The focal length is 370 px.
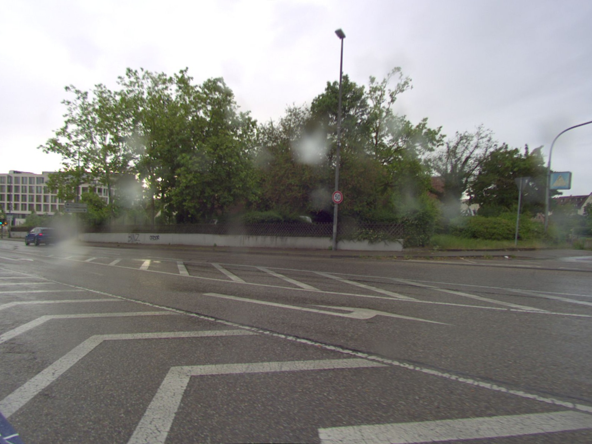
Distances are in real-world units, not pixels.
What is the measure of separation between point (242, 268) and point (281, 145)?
976 cm

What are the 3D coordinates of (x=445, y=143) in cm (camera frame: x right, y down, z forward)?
(837, -432, 2131)

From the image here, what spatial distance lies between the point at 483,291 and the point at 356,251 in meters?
9.91

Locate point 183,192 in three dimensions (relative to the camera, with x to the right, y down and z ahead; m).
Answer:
(-7.62, -1.90, 24.55)

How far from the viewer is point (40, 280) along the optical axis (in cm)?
1010

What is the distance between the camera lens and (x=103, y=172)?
3168 cm

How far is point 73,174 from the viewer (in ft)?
112

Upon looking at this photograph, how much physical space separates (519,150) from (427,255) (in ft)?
46.2

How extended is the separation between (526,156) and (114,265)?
2449 centimetres

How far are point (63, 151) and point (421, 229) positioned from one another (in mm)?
35046

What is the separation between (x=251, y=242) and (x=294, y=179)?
516 centimetres

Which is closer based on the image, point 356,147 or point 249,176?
point 356,147

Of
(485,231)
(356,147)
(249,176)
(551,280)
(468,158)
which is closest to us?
(551,280)

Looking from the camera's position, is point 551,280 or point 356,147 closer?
point 551,280

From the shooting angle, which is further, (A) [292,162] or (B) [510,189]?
(B) [510,189]

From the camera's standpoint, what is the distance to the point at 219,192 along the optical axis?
24.4 meters

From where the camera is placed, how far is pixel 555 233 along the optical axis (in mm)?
19005

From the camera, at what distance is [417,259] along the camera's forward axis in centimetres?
1441

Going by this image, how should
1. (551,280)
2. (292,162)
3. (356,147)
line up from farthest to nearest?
(356,147) > (292,162) > (551,280)

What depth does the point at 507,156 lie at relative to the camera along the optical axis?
2614 centimetres

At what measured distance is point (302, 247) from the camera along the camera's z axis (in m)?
19.9

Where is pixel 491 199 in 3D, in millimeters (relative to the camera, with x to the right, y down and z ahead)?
(12428, -1393, 24446)

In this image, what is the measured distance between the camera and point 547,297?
7.08 metres
